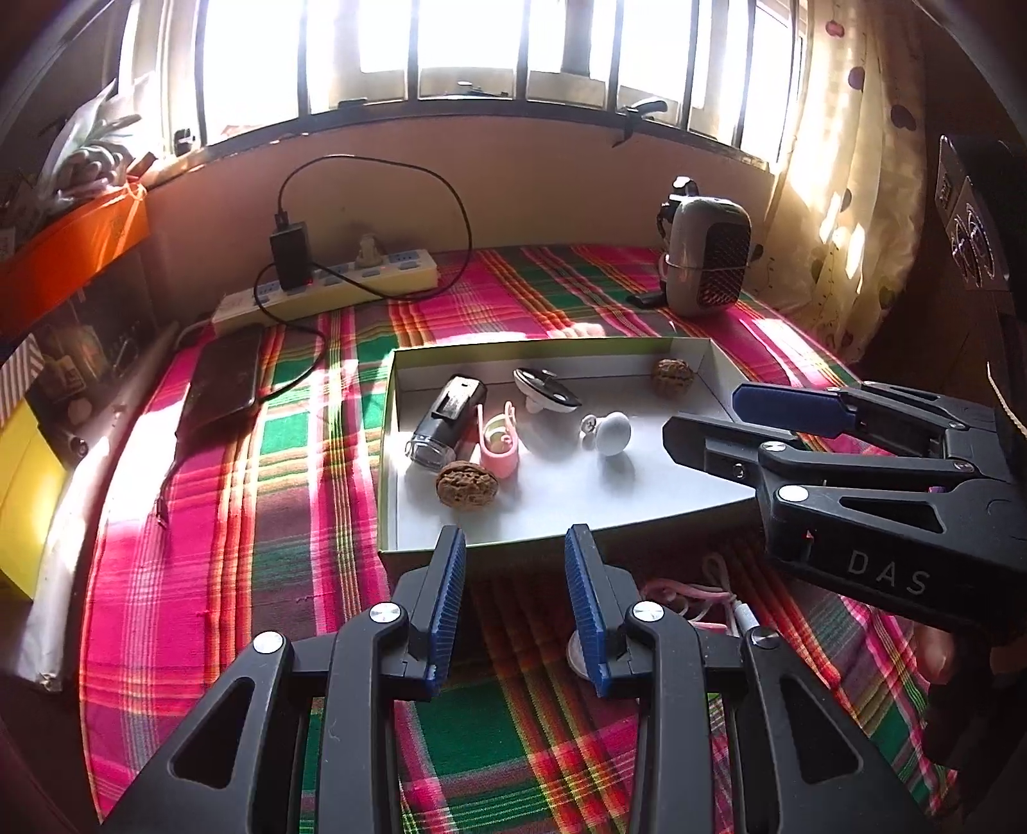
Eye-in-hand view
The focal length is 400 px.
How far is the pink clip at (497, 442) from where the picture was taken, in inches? 8.8 in
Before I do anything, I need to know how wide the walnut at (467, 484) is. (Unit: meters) 0.031 m
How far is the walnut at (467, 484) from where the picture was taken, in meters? 0.186 m
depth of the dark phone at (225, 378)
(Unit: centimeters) 26.4 cm
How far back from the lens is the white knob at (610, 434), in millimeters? 223 mm
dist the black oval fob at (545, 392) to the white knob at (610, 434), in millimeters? 48 mm
